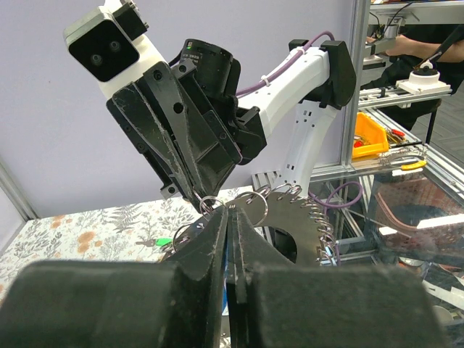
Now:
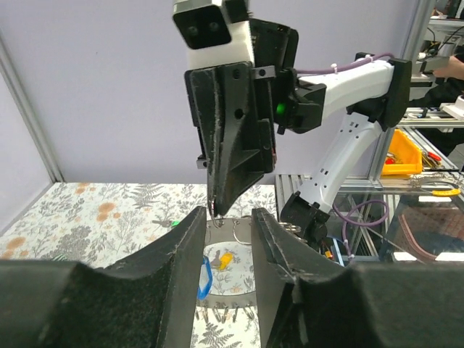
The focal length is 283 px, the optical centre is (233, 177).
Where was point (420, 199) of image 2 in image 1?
[393, 174]
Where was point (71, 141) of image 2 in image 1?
[38, 175]
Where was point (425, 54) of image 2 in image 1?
[373, 38]
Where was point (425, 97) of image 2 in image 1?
[382, 77]
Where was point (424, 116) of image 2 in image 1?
[383, 95]
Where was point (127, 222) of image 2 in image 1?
[110, 249]
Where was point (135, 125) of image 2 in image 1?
[102, 149]
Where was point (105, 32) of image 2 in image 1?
[55, 59]
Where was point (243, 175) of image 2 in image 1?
moved
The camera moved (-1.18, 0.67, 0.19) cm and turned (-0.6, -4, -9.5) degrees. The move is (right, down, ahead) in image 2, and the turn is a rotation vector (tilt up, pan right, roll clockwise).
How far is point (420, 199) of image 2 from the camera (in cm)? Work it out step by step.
In image 1: (393, 174)
Lens distortion: small
Without the rotation = (393, 174) rotated by (0.6, 4, 9.5) degrees = (418, 200)
Shift in x = 418 - 420 = -2 px, too small to triangulate
Depth by eye ~ 80.5 cm
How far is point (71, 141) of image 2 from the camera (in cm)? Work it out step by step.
In image 1: (38, 175)
Lens distortion: small
Without the rotation = (38, 175) rotated by (0.6, 4, 9.5) degrees = (69, 143)
Shift in x = 69 - 71 = -2 px, too small to triangulate
Depth by eye ~ 87.7 cm
